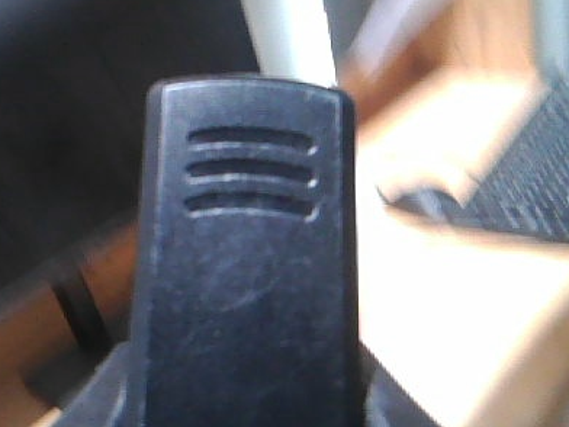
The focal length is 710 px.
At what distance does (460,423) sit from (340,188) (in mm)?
574

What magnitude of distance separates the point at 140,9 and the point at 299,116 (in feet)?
1.968

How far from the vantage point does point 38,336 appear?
2.679ft

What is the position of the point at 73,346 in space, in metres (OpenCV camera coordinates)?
(-0.253, 0.160, 0.843)

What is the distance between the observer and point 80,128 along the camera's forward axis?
632mm

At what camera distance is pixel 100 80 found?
639 mm

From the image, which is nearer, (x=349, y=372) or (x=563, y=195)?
(x=349, y=372)

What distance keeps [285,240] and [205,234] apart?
0.011 metres

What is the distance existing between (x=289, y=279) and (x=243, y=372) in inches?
0.67

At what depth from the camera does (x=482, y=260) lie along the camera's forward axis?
2.644 ft

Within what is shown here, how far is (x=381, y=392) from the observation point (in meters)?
0.099

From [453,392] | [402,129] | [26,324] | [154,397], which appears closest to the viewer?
[154,397]

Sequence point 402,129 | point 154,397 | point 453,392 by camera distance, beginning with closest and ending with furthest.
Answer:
point 154,397 → point 453,392 → point 402,129

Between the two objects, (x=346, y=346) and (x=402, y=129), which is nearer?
(x=346, y=346)

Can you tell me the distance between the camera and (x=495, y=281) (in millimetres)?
771

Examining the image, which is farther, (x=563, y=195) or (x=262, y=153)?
(x=563, y=195)

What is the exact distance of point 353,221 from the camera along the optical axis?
104 millimetres

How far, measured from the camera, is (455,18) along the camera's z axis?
4.005ft

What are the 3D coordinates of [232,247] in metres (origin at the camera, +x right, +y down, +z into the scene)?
(-0.007, 0.005, 0.094)

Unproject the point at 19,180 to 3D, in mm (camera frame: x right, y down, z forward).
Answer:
(-226, -28, 598)

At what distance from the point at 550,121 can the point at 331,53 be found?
0.334 m

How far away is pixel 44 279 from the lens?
630mm

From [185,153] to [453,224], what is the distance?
795 mm
